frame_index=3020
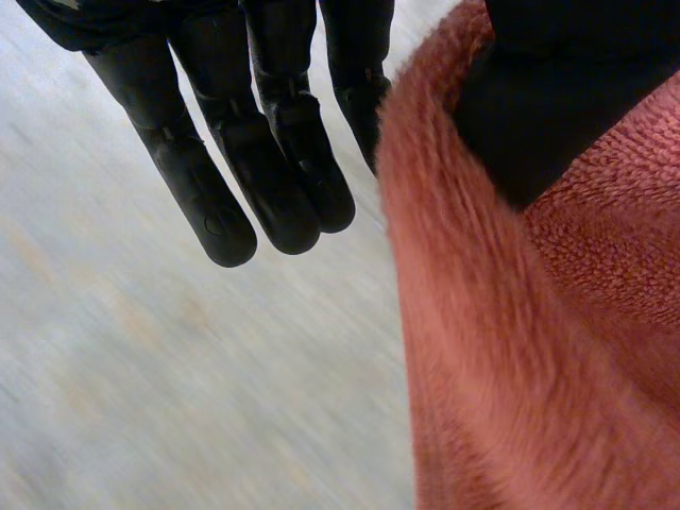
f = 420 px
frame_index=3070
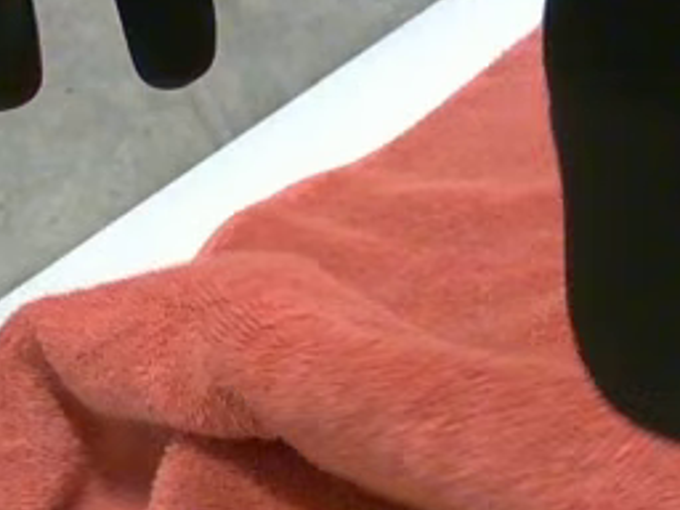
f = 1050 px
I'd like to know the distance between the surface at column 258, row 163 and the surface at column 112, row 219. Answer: 4.6 inches.
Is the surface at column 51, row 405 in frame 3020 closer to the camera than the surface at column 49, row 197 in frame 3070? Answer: Yes.
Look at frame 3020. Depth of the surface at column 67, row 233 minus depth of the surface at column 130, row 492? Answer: 2.9 inches.
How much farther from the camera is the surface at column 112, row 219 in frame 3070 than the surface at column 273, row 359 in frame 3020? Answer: 8.6 inches.
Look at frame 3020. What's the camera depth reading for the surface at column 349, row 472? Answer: 17.3 inches.
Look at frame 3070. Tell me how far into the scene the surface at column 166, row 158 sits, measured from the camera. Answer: 27.5 inches.
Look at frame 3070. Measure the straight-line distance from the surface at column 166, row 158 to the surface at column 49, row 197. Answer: 3.3 inches.
